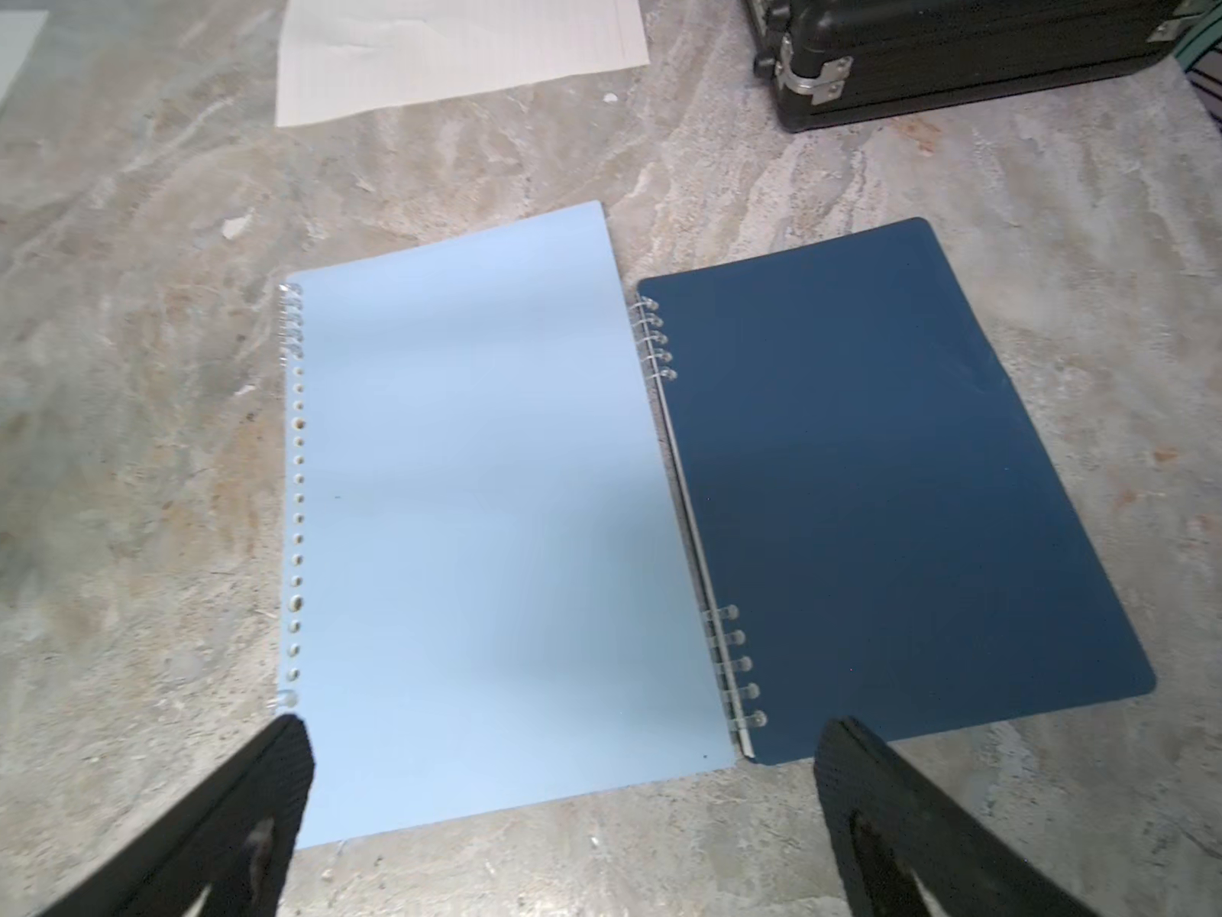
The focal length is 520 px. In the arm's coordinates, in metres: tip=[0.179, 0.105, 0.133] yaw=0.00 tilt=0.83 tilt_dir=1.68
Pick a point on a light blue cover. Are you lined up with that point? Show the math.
Light blue cover: at (501, 663)
Going straight down, the gripper lands at: (590, 700)
Gap right in the picture ≈ -0.039 m
Gap up in the picture ≈ 0.014 m
Picture right, in the arm's axes = (cos(yaw), sin(yaw)) = (cos(0.00), sin(0.00)) = (1.000, 0.000)
Picture up, in the arm's axes = (-sin(yaw), cos(yaw)) = (0.000, 1.000)
Move = gap right × picture right + gap up × picture up = -0.039 × (1.000, 0.000) + 0.014 × (0.000, 1.000) = (-0.039, 0.014) m
New position = tip + move = (0.179, 0.105) + (-0.039, 0.014) = (0.140, 0.119) m
Length of the move = √((-0.039)² + 0.014²) = 0.041 m
Lined up (within 0.02 m)? 0.041 ≥ 0.02, so no
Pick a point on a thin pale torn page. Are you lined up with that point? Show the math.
Thin pale torn page: at (369, 55)
Going straight down, the gripper lands at: (590, 700)
Gap right in the picture ≈ -0.153 m
Gap up in the picture ≈ 0.390 m
Picture right, in the arm's axes = (cos(yaw), sin(yaw)) = (cos(0.00), sin(0.00)) = (1.000, 0.000)
Picture up, in the arm's axes = (-sin(yaw), cos(yaw)) = (0.000, 1.000)
Move = gap right × picture right + gap up × picture up = -0.153 × (1.000, 0.000) + 0.390 × (0.000, 1.000) = (-0.153, 0.390) m
New position = tip + move = (0.179, 0.105) + (-0.153, 0.390) = (0.026, 0.495) m
Length of the move = √((-0.153)² + 0.390²) = 0.419 m
Lined up (within 0.02 m)? 0.419 ≥ 0.02, so no
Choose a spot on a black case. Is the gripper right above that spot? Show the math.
Black case: at (852, 59)
Going straight down, the gripper lands at: (590, 700)
Gap right in the picture ≈ 0.136 m
Gap up in the picture ≈ 0.277 m
Picture right, in the arm's axes = (cos(yaw), sin(yaw)) = (cos(0.00), sin(0.00)) = (1.000, 0.000)
Picture up, in the arm's axes = (-sin(yaw), cos(yaw)) = (0.000, 1.000)
Move = gap right × picture right + gap up × picture up = 0.136 × (1.000, 0.000) + 0.277 × (0.000, 1.000) = (0.136, 0.277) m
New position = tip + move = (0.179, 0.105) + (0.136, 0.277) = (0.315, 0.382) m
Length of the move = √(0.136² + 0.277²) = 0.309 m
Lined up (within 0.02 m)? 0.309 ≥ 0.02, so no
